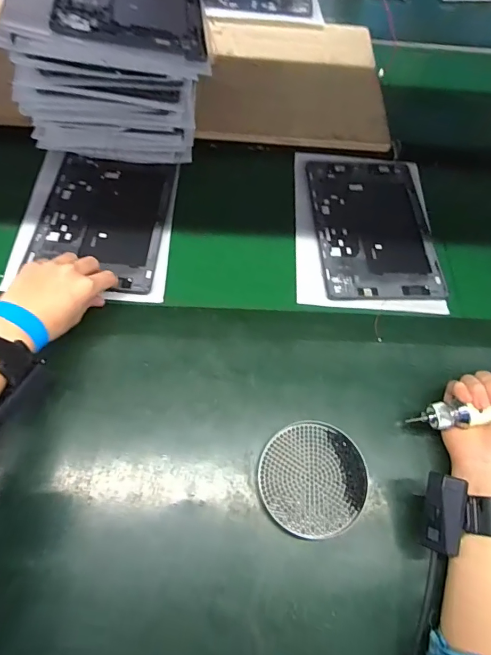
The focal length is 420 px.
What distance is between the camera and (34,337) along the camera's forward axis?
0.403 m

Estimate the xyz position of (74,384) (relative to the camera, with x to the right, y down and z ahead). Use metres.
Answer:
(-0.198, 0.066, 0.484)

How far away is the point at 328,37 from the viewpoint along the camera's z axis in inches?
30.17

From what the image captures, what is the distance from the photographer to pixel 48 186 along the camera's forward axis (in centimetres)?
59.7

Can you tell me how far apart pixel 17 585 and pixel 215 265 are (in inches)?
15.85

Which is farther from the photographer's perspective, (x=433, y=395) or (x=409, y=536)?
(x=433, y=395)

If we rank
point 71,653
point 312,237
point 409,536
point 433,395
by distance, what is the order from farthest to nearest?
point 312,237
point 433,395
point 409,536
point 71,653

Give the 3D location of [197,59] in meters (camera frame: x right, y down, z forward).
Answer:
(-0.058, -0.325, 0.505)

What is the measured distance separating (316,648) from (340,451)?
17.9 cm

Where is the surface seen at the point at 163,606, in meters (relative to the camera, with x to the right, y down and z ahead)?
(-0.077, 0.262, 0.391)

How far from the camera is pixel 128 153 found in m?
0.595

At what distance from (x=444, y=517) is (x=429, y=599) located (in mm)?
86

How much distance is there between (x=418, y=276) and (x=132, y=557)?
48.6cm

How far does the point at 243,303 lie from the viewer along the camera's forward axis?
1.758 feet

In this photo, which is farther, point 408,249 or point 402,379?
point 408,249

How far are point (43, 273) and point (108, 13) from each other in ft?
1.073

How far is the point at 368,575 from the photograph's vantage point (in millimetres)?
417

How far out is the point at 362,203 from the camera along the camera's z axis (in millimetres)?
630

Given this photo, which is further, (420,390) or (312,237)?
(312,237)

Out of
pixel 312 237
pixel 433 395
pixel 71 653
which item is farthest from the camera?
pixel 312 237

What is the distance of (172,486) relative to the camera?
43.4 centimetres

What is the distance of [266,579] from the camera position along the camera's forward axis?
1.327 feet

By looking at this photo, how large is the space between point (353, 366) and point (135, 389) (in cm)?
26.5
